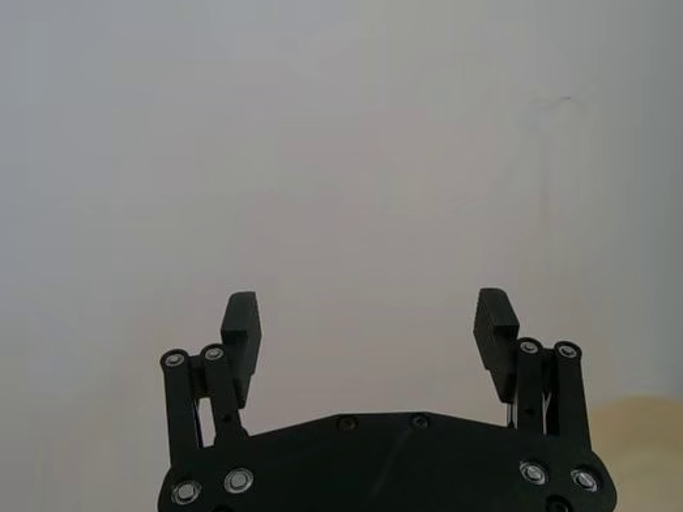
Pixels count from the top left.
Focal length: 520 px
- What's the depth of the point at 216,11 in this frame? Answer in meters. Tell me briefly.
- The z-distance from the camera to the point at 216,11 is 0.373 m.
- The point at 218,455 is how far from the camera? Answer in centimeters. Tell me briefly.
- The range from the camera to the point at 218,455 is 10.6 cm.
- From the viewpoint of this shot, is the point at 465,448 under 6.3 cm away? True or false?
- False.
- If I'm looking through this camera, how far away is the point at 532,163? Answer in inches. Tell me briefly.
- Relative to the camera, the point at 532,163 sits at a depth of 22.5 in.
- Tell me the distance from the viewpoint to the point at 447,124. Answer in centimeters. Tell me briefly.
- The distance from the camera to the point at 447,124 is 50.3 cm.
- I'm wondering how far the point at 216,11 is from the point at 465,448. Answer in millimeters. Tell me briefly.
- The distance separating the point at 465,448 and the point at 216,11 is roughly 363 mm.
